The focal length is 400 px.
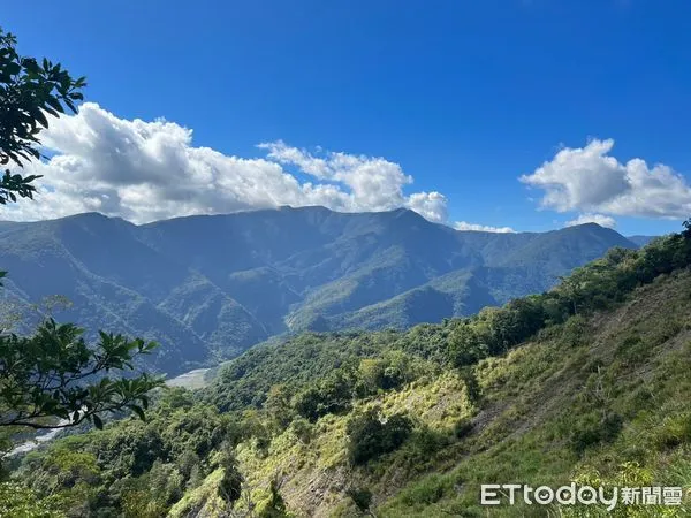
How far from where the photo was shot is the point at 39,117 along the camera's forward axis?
4.97 metres

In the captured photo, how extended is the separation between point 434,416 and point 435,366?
13.8 metres

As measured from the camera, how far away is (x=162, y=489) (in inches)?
1906

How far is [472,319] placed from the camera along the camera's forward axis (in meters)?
74.9

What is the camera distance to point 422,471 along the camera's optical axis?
25016 millimetres

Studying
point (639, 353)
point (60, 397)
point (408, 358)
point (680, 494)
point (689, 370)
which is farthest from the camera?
point (408, 358)

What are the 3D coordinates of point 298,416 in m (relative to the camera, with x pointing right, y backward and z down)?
(-5.34, -46.22, 17.99)

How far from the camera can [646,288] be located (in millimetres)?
36969

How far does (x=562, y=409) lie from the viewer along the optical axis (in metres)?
22.3

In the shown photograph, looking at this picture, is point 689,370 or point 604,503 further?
point 689,370

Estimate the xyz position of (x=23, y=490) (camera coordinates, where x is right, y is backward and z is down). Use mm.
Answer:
(-11382, -14281, 8205)

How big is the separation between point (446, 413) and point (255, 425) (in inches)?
1177

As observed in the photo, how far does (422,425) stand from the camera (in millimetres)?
31828

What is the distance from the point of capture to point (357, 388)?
49875 millimetres

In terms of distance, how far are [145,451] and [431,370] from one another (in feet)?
170

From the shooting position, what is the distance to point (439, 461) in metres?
25.4

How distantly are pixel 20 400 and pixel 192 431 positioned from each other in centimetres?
7534

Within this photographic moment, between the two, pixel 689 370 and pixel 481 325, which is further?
pixel 481 325

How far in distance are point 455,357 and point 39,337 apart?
4305cm

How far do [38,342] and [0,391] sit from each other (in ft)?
1.88

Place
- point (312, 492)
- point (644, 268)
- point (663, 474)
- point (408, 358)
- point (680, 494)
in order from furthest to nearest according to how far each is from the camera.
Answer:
point (408, 358), point (644, 268), point (312, 492), point (663, 474), point (680, 494)

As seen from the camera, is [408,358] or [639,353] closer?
[639,353]

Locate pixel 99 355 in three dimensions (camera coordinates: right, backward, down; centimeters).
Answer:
(-272, -447, 106)
